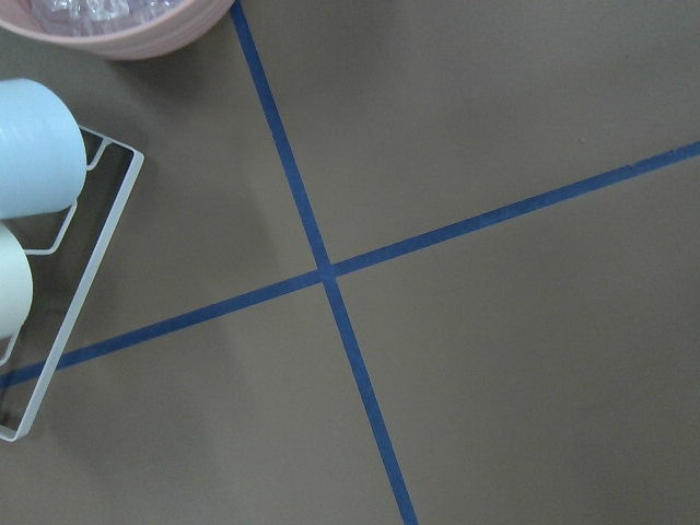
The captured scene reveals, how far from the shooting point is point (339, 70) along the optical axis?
0.373 metres

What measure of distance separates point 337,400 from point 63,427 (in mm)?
202

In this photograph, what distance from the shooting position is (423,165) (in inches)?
14.61

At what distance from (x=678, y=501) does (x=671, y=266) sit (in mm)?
170

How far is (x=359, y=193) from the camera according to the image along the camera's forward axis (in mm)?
371

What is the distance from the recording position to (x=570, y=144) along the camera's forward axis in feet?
1.213

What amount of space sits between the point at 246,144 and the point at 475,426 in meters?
0.264

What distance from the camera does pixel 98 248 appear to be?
0.370 m

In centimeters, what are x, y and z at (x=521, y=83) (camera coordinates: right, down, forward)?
(12.5, -13.2, 37.1)

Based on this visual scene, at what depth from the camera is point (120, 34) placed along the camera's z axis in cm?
28.1

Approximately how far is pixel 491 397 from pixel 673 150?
0.733ft

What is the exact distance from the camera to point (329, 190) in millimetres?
372

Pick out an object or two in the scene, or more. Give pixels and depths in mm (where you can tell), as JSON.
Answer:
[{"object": "cup rack", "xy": [66, 284], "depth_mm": 373}, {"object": "pink bowl", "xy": [131, 26]}]

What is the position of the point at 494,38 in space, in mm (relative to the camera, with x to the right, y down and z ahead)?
(106, -166, 372)

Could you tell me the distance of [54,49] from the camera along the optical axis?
376 millimetres
